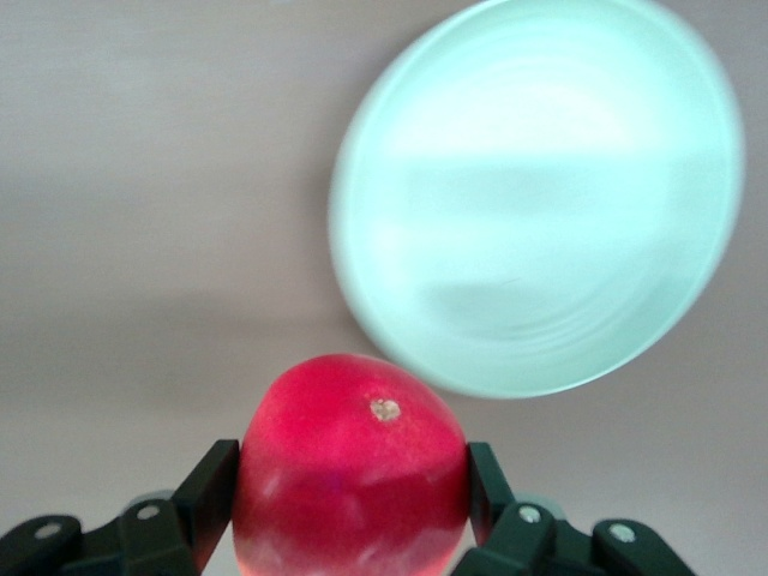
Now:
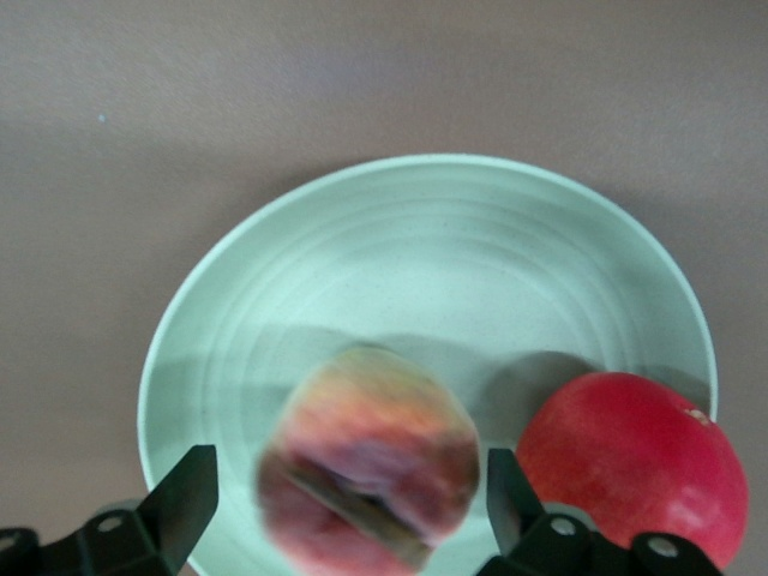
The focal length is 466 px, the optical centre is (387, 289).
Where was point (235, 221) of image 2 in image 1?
[373, 73]
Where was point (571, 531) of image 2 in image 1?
on the gripper
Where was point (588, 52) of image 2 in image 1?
out of view
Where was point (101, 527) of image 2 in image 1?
on the gripper
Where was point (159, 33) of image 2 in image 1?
out of view
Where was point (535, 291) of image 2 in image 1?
[592, 103]
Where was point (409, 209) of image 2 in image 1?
[501, 44]
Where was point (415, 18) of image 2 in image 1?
out of view
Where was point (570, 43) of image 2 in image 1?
out of view
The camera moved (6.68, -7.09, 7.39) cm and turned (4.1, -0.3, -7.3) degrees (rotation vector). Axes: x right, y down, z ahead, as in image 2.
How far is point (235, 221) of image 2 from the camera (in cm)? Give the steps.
Same point in image 1: (373, 73)
Lens distortion: small
Corrected for the turn = (373, 73) rotated by (-4.1, 0.3, 7.3) degrees = (400, 112)
Disparity in x = 400 - 235 = 165 px
Pixels from centre = 400 - 387 = 13 px
Depth = (focal length * move right - pixels from centre * move ahead) / disparity = (466 * 6.68 - 13 * 7.39) / 165 = (3112.88 - 96.07) / 165 = 3016.81 / 165 = 18.3 cm
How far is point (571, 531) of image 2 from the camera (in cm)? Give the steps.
Same point in image 1: it moves with the camera, so can't triangulate
Depth: about 10.2 cm
